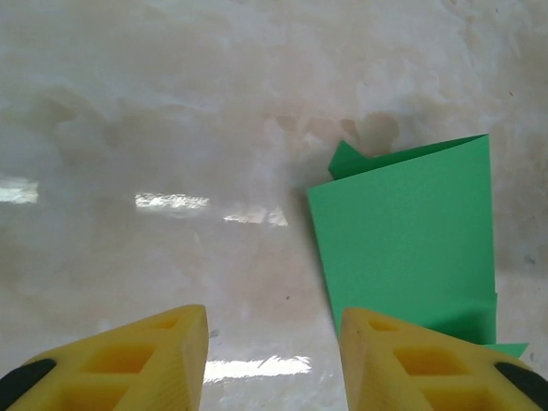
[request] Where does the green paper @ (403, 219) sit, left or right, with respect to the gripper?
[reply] right
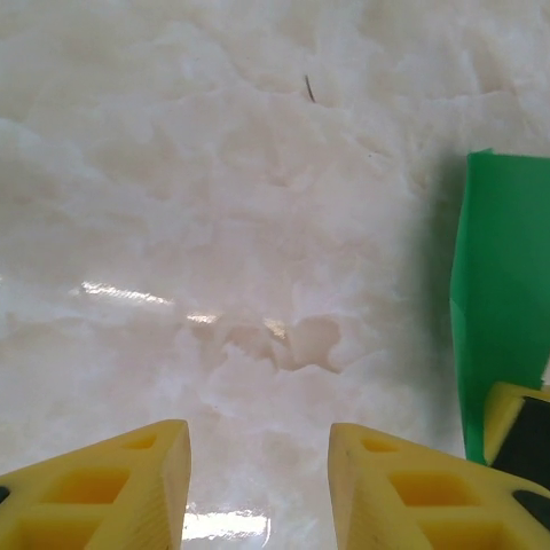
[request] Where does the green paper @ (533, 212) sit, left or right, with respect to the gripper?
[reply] right
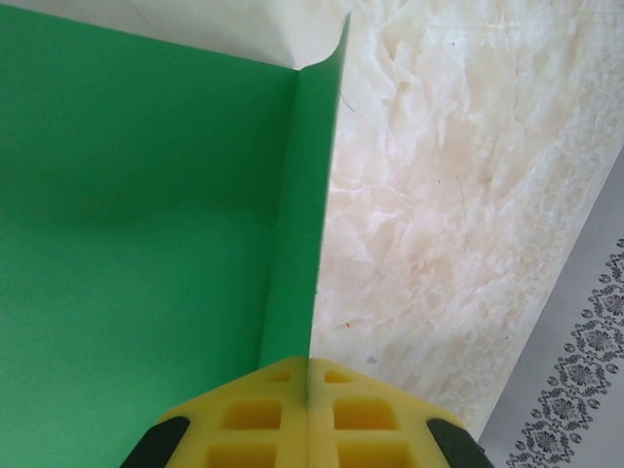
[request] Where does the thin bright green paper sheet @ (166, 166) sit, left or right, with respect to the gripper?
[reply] left
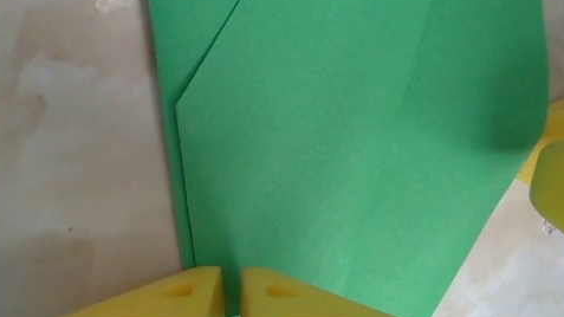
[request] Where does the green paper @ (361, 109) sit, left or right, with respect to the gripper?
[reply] right
